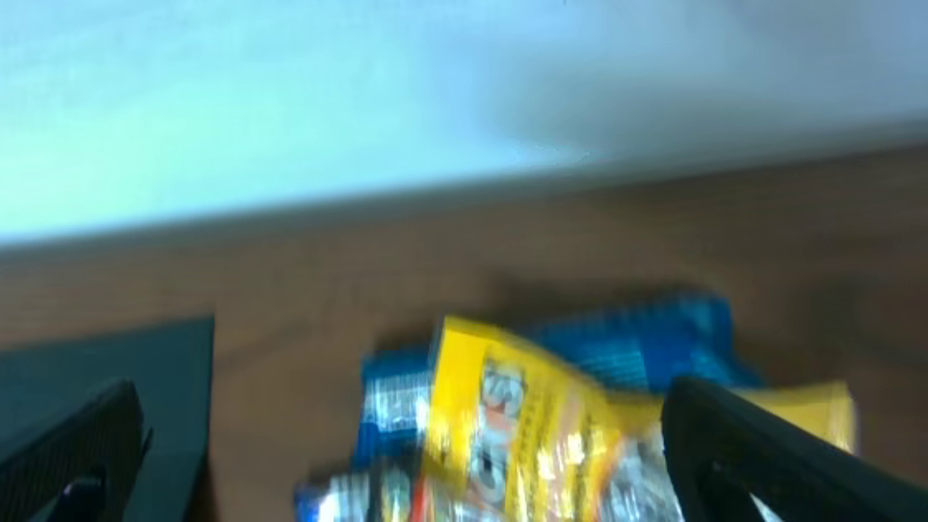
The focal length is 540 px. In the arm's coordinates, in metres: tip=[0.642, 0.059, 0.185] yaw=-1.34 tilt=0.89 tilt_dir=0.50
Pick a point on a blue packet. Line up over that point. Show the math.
Blue packet: at (639, 346)
Spot straight below the gripper: (515, 446)
Gap right in the image: about 0.062 m
Gap up in the image: about 0.042 m
Image right, in the arm's axes = (cos(yaw), sin(yaw)) = (cos(-1.34), sin(-1.34)) = (0.229, -0.973)
Image up, in the arm's axes = (-sin(yaw), cos(yaw)) = (0.973, 0.229)
Move = gap right * image right + gap up * image up = 0.062 * (0.229, -0.973) + 0.042 * (0.973, 0.229) = (0.055, -0.051) m
Goal = tip + move = (0.642, 0.059) + (0.055, -0.051) = (0.697, 0.008) m
Length of the move = sqrt(0.055^2 + (-0.051)^2) = 0.075 m
Lined up already (within 0.02 m)? 0.075 >= 0.02, so no
